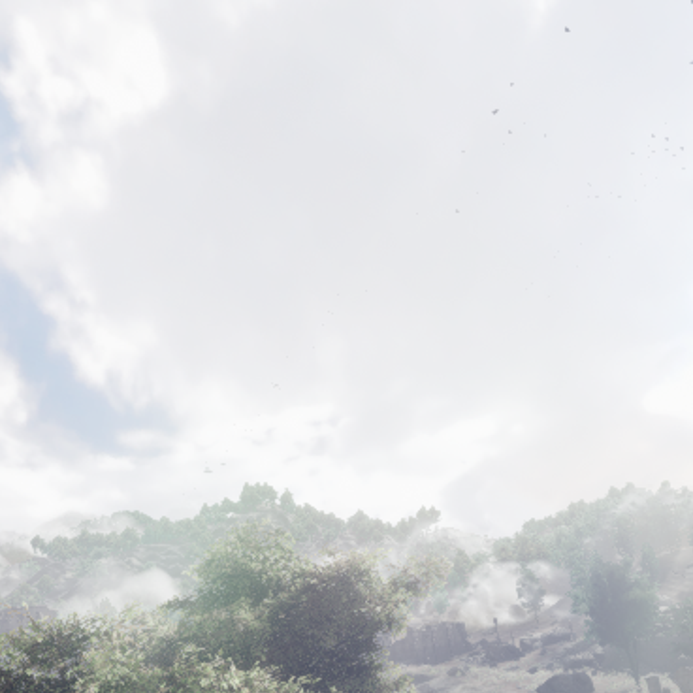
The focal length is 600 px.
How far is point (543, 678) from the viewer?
6724 cm

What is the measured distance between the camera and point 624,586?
5911 centimetres

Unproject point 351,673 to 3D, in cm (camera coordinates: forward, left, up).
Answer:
(1982, -24, -1149)

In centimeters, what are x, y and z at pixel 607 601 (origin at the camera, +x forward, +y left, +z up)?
(5931, -2878, -2837)

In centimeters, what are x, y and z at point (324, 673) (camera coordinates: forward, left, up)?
(2011, 66, -1158)

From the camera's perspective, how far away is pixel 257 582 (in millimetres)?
20333

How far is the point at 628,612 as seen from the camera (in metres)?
58.0

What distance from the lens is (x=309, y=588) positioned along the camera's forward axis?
19.2 m

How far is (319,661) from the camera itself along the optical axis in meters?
21.3

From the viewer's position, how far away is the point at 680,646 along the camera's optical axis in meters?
49.4

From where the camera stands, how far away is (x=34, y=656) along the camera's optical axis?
31.2ft

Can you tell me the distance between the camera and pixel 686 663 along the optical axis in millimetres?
56518
